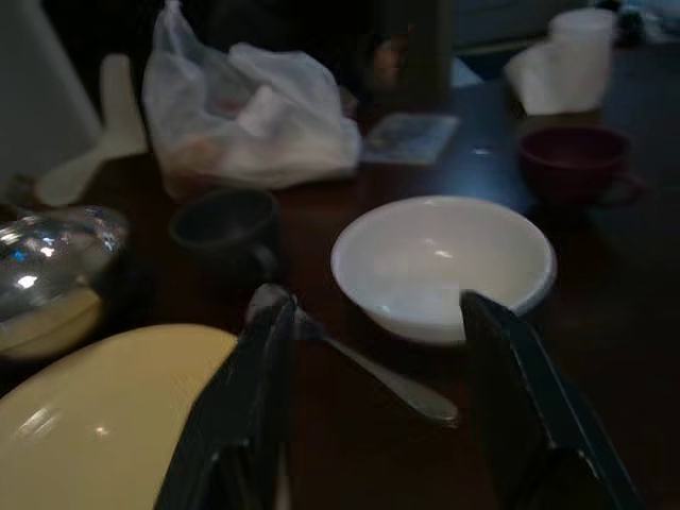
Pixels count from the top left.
How far away does the point at (x=88, y=346) sit from the point where this was shot, in centimeters? Digits only. -> 33.1
distance camera the point at (x=133, y=402)
(in centimeters) Digits only. -> 30.0
Which is closer to where the photo was taken from, the point at (x=452, y=405) or the point at (x=607, y=97)? -> point at (x=452, y=405)
Looking at this photo, what's the depth of the point at (x=131, y=435), in centimeters? Digits only. -> 28.2
Which of the point at (x=243, y=83) and the point at (x=186, y=463) is at the front, depth-wise? -> point at (x=186, y=463)
